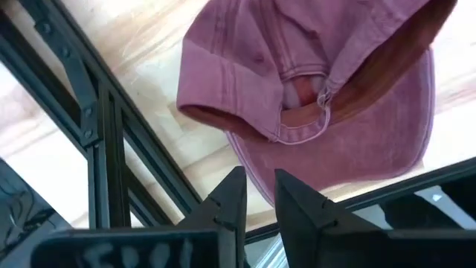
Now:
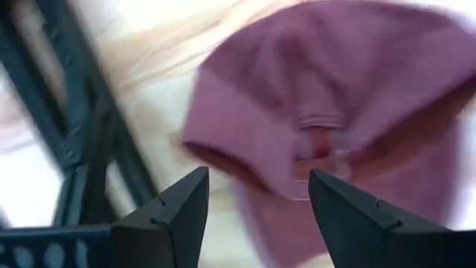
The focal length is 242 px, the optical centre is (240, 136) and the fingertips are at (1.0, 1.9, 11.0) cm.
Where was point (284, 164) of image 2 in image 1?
[273, 115]
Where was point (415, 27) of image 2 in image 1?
out of view
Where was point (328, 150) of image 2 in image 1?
[312, 97]
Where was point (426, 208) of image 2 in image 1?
[402, 136]
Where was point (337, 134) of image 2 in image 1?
[319, 81]
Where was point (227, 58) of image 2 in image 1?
[208, 24]
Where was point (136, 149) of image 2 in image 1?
[143, 123]
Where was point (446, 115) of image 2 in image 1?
[414, 47]
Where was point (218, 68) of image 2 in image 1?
[200, 36]
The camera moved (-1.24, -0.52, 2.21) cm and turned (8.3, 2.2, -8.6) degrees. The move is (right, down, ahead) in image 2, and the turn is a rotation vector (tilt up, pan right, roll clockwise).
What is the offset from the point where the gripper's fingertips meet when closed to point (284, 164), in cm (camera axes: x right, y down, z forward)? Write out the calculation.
In image 1: (273, 115)
Lens distortion: small
Without the rotation = (273, 115) rotated by (-8.3, -2.2, 8.6) degrees = (264, 154)
Shift in x = 264 - 284 = -20 px
Pixels from centre = 264 - 240 = 24 px
Depth = (focal length * move right - pixels from centre * move ahead) / shift = (242 * (-1.24) - 24 * 2.21) / (-20) = (-300.08 - 53.04) / (-20) = -353.12 / (-20) = 17.7 cm
Right of the camera = (x - centre x) * depth / focal length = (284 - 240) * 17.7 / 242 = 3.2 cm
Down from the camera = (y - centre y) * depth / focal length = (164 - 136) * 17.7 / 242 = 2.0 cm
Offset = (right, down, depth) - fingertips = (3.2, 2.0, 17.7) - (1.0, 1.9, 11.0) = (2.2, 0.1, 6.7) cm
Is that point where the fingertips would close? no
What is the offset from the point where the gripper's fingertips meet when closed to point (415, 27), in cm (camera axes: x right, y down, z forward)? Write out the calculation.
In image 1: out of view, so can't triangulate
Estimated depth ~ 15.9 cm
Right of the camera ~ 11.7 cm
Down from the camera ~ -7.2 cm
Offset = (right, down, depth) - fingertips = (11.7, -7.2, 15.9) - (1.0, 1.9, 11.0) = (10.7, -9.1, 4.9) cm
Is that point where the fingertips would close? no
